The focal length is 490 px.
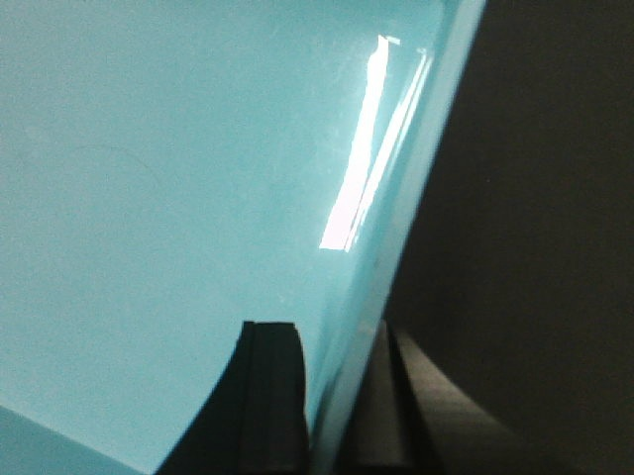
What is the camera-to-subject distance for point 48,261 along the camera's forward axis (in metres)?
0.207

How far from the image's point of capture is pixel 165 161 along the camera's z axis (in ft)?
0.651

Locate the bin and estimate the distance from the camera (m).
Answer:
(150, 198), 0.198 m

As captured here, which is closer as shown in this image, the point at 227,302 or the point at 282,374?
the point at 282,374

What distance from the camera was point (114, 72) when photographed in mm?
205

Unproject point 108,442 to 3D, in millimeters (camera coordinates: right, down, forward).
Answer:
(-85, 90, 199)

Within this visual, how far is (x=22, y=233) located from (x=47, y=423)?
80 millimetres

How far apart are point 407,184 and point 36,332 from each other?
0.174m

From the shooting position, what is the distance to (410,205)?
4.74 inches

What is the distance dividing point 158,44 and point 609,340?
0.379m

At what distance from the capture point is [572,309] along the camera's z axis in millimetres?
389

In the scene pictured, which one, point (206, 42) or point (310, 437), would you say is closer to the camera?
point (310, 437)

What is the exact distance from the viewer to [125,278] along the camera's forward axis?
20.0cm

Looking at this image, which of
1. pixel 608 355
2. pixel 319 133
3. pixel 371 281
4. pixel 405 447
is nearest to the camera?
pixel 405 447

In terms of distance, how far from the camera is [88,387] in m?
0.201

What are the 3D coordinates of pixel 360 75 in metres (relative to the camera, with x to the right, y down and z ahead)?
(0.016, -0.056, 0.187)

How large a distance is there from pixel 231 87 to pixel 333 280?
0.087 metres

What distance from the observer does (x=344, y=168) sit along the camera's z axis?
0.188 m
